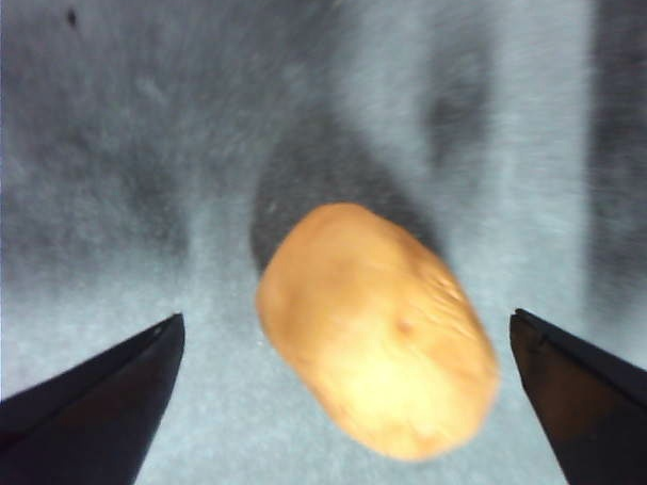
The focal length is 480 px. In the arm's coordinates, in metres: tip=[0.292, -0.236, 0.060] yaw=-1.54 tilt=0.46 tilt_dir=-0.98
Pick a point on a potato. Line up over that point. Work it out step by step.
Potato: pixel (364, 311)
Where the gripper would land: (348, 327)
Gap right in the picture ≈ 0.002 m
Gap up in the picture ≈ 0.005 m
Picture right, in the arm's axes = (cos(yaw), sin(yaw)) = (cos(-1.54), sin(-1.54)) = (0.031, -1.000)
Picture up, in the arm's axes = (-sin(yaw), cos(yaw)) = (1.000, 0.031)
Move = gap right * picture right + gap up * picture up = 0.002 * (0.031, -1.000) + 0.005 * (1.000, 0.031) = (0.005, -0.002) m
Target = tip + move = (0.292, -0.236) + (0.005, -0.002) = (0.297, -0.238) m
Length of the move = sqrt(0.005^2 + (-0.002)^2) = 0.005 m
Already lined up (within 0.02 m)? 0.005 < 0.02, so yes
